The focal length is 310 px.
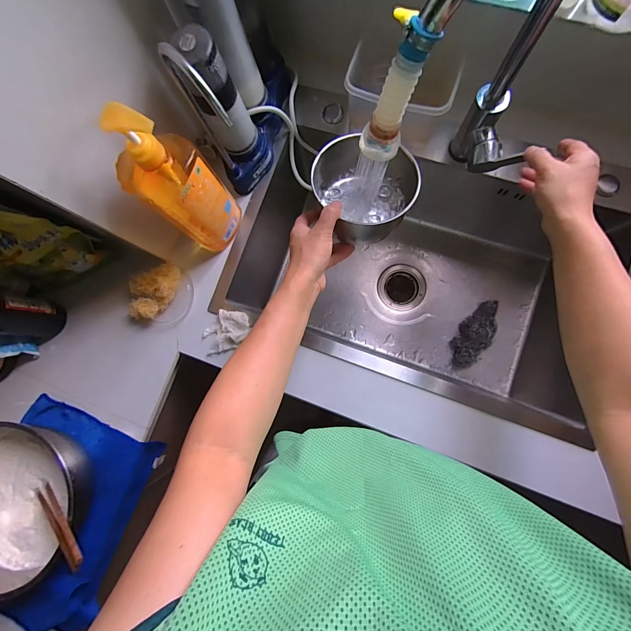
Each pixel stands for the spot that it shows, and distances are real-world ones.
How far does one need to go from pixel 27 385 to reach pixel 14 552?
258 millimetres

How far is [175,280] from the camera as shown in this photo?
1.760ft

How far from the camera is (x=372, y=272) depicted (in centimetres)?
74.9

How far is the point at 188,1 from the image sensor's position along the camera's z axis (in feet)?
1.226

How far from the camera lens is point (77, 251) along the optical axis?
0.519m

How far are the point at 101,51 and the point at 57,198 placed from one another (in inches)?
6.58

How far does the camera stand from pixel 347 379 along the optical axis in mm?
521

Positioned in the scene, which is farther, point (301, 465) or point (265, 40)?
point (265, 40)

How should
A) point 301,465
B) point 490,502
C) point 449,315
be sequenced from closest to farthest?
point 490,502 < point 301,465 < point 449,315

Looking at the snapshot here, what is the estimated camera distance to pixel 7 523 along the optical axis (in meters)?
0.504

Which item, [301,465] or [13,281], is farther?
[13,281]

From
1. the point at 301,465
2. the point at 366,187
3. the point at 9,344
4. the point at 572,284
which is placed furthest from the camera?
the point at 9,344

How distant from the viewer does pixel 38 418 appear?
21.37 inches

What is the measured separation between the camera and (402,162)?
443 millimetres

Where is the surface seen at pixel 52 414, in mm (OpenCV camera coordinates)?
(-454, 171, 543)

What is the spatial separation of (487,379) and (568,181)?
47.2cm

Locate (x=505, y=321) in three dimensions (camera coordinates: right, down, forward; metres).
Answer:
(0.423, 0.013, 0.695)

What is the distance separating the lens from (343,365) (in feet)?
1.704

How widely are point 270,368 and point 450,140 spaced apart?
0.498 m

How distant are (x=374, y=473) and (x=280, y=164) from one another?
1.773 feet

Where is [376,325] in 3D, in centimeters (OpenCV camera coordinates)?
(14.4, 2.3, 73.1)

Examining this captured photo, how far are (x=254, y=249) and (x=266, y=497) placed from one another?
45.9 centimetres

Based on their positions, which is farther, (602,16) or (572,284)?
(602,16)
